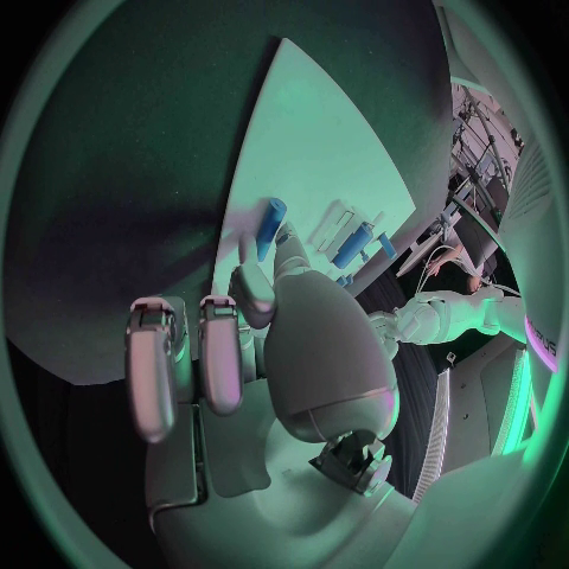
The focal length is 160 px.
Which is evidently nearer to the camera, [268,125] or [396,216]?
[268,125]

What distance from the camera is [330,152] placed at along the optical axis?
0.10 meters

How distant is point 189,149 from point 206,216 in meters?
0.04

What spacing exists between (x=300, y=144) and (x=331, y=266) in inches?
8.11

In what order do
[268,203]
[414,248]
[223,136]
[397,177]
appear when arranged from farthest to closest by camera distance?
1. [414,248]
2. [397,177]
3. [268,203]
4. [223,136]

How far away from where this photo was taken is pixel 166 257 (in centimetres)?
11.1

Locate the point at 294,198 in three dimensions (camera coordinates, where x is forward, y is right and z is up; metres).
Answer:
(0.125, 0.012, 0.057)

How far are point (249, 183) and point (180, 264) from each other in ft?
0.27

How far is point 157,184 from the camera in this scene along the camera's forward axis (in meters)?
0.07

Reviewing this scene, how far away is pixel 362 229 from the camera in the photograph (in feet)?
0.55

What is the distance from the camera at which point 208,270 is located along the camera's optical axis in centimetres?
14.7

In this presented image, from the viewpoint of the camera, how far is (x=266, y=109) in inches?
2.64

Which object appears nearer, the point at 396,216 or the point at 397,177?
the point at 397,177

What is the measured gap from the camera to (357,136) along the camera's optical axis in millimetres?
100

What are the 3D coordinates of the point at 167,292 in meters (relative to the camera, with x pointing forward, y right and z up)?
(0.138, -0.114, -0.007)

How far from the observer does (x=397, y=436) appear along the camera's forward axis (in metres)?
0.93

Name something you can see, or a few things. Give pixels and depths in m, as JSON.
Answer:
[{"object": "board", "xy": [321, 142], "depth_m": 0.095}, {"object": "peg", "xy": [269, 229], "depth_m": 0.123}]

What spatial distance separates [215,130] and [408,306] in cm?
47.1
